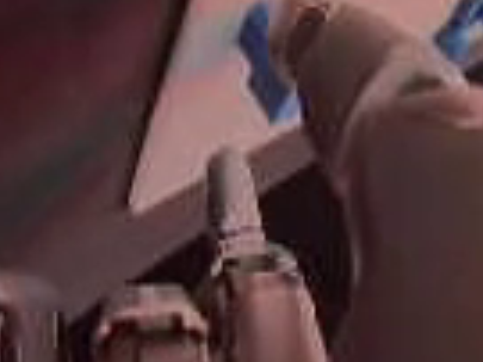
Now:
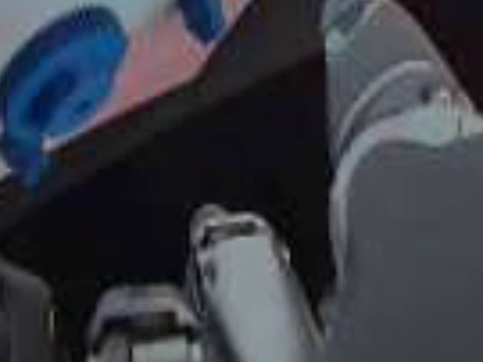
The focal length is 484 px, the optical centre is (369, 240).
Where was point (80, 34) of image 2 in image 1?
out of view
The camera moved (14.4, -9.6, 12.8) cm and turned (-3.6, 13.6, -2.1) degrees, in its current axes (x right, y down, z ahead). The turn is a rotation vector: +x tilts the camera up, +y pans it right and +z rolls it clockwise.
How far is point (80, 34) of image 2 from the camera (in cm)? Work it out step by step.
Same point in image 1: out of view, so can't triangulate
Depth ≈ 15.6 cm
